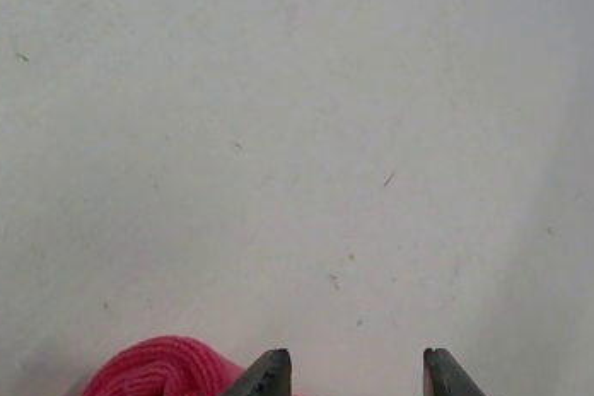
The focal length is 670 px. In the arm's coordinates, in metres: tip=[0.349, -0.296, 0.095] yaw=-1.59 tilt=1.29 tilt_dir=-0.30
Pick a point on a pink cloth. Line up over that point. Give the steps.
Pink cloth: at (163, 379)
Spot straight below the gripper: (169, 391)
Offset right in the picture ≈ -0.019 m
Offset up in the picture ≈ -0.002 m
Picture right, in the arm's axes = (cos(yaw), sin(yaw)) = (cos(-1.59), sin(-1.59)) = (-0.019, -1.000)
Picture up, in the arm's axes = (-sin(yaw), cos(yaw)) = (1.000, -0.019)
Move = offset right × picture right + offset up × picture up = -0.019 × (-0.019, -1.000) + (-0.002) × (1.000, -0.019) = (-0.002, 0.019) m
Target = tip + move = (0.349, -0.296) + (-0.002, 0.019) = (0.347, -0.277) m
Length of the move = √((-0.002)² + 0.019²) = 0.019 m
Lined up before the move (within 0.02 m)? 0.019 < 0.02, so yes
